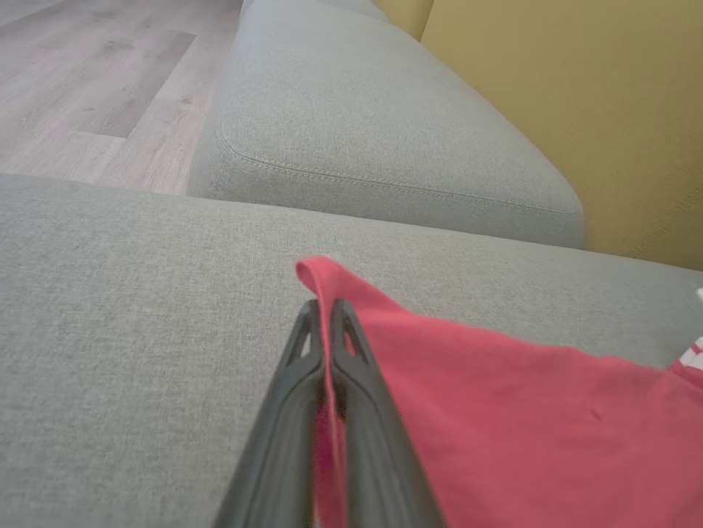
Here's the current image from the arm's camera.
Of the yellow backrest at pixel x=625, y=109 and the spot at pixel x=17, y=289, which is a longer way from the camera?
yellow backrest at pixel x=625, y=109
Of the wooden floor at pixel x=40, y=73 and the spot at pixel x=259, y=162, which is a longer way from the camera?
wooden floor at pixel x=40, y=73
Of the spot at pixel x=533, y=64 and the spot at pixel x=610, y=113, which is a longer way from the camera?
spot at pixel x=533, y=64
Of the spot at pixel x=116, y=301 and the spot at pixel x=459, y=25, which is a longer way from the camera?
spot at pixel x=459, y=25
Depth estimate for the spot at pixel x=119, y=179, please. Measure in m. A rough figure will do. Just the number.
0.81
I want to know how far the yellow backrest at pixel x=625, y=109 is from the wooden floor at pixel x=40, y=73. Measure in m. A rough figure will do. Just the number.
1.60
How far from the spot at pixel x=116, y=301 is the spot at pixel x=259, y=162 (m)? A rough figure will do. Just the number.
0.27
